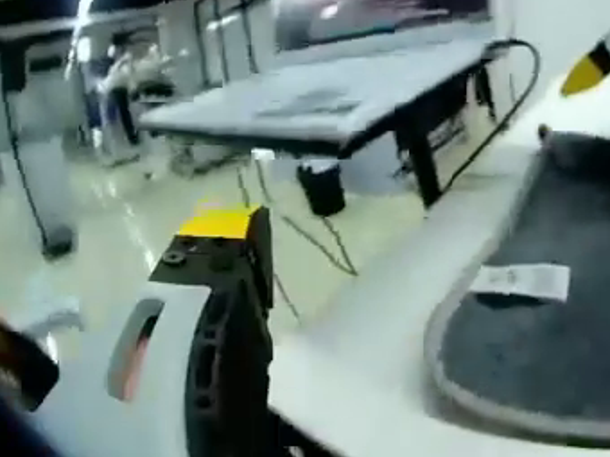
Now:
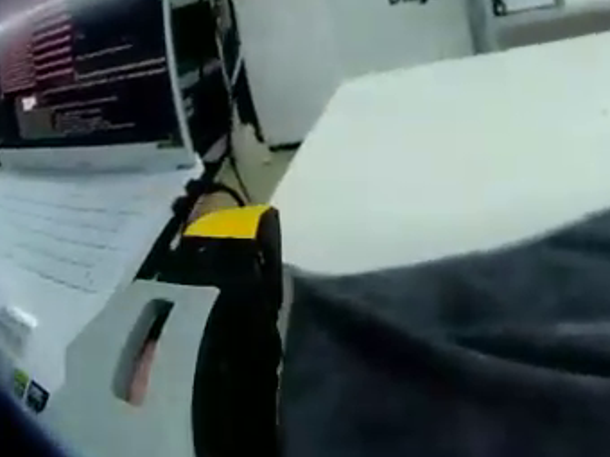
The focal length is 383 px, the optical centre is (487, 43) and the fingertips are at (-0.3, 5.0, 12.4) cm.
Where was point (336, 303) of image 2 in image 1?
[590, 143]
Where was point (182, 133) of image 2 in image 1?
[491, 12]
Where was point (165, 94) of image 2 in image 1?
out of view
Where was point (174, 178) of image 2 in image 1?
[481, 41]
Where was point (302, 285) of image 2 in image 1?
[562, 137]
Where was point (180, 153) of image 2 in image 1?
[487, 26]
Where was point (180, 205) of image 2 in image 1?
[488, 47]
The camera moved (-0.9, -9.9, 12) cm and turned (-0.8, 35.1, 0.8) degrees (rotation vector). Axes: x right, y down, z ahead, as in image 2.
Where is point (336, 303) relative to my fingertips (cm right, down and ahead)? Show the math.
Same point in image 1: (590, 143)
Lens distortion: too large to triangulate
Depth ~ 21.2 cm
Right of the camera ~ -10.9 cm
Down from the camera ~ 18.8 cm
Offset = (right, down, depth) - fingertips = (-10.9, 18.8, 21.2) - (-0.3, 5.0, 12.4) = (-10.6, 13.8, 8.8) cm
Would the fingertips close on that exact spot? no
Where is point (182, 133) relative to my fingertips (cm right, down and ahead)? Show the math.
Same point in image 1: (491, 12)
Lens distortion: too large to triangulate
Depth ~ 19.4 cm
Right of the camera ~ -21.0 cm
Down from the camera ~ 6.2 cm
Offset = (right, down, depth) - fingertips = (-21.0, 6.2, 19.4) - (-0.3, 5.0, 12.4) = (-20.7, 1.2, 7.0) cm
Would the fingertips close on that exact spot? no
